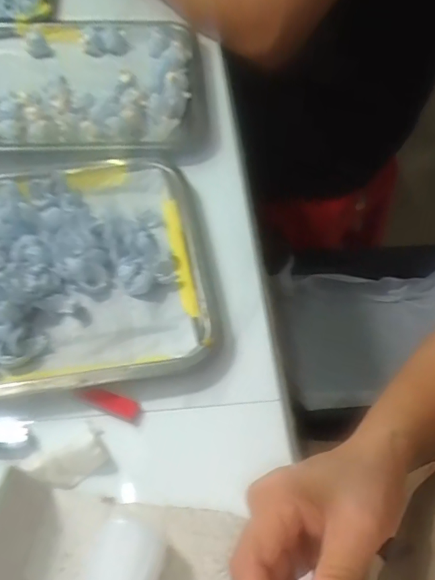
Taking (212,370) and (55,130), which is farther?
(55,130)

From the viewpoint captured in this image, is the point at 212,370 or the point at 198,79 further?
the point at 198,79

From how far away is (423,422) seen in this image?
29.0 cm

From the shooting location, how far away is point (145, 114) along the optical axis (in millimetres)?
605

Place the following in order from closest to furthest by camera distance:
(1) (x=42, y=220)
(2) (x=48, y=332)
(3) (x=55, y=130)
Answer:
(2) (x=48, y=332), (1) (x=42, y=220), (3) (x=55, y=130)

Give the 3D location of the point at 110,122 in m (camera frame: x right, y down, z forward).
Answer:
(-0.113, -0.173, 0.578)

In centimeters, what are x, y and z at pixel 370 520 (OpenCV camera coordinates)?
(7.1, 10.7, 21.3)

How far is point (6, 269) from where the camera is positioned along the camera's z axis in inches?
16.99

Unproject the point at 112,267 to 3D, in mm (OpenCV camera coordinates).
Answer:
(-93, -17, 461)

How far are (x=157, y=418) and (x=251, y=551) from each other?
0.185 m

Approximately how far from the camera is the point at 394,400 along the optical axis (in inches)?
11.52

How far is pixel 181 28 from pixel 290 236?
1.591 feet

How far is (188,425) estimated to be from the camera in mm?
378

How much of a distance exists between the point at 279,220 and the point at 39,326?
718 mm

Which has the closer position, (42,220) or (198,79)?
(42,220)

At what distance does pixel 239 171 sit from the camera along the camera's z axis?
55.5 centimetres

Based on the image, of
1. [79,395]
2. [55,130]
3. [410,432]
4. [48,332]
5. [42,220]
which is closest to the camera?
[410,432]

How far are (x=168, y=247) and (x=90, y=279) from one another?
0.255 feet

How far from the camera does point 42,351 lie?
0.409 meters

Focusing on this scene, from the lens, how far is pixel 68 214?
498 mm

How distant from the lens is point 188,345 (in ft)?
1.348

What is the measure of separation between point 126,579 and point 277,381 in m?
0.192

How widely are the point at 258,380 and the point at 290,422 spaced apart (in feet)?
0.144
